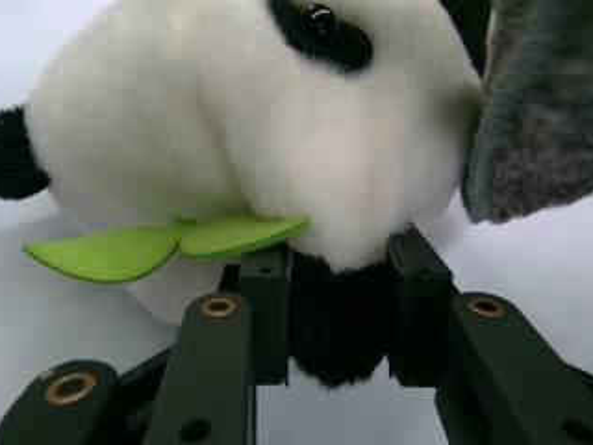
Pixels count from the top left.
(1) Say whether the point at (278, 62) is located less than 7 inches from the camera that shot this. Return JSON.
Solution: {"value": true}
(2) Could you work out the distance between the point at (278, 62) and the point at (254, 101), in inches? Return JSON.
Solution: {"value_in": 0.4}
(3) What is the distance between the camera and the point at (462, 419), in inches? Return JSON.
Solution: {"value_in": 2.7}
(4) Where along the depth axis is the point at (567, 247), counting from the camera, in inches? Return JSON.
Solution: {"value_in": 11.4}
